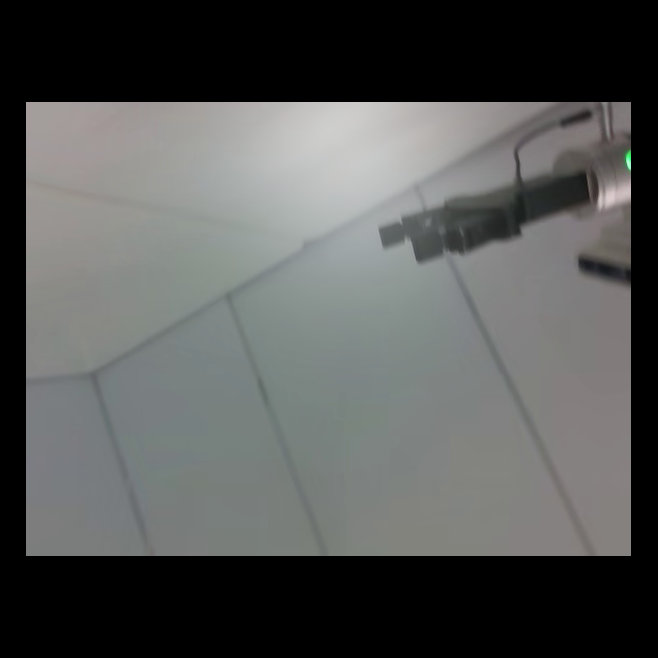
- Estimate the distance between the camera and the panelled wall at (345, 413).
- ~91.2 centimetres.
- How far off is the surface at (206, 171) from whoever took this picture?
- ~61.9 centimetres.
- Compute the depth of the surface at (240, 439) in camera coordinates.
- ~100.9 centimetres.
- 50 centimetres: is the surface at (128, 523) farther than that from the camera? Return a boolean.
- True
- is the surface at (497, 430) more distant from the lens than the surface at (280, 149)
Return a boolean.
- True
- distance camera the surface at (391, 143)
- ~71.2 centimetres.
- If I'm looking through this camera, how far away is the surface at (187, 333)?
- ~108.0 centimetres.
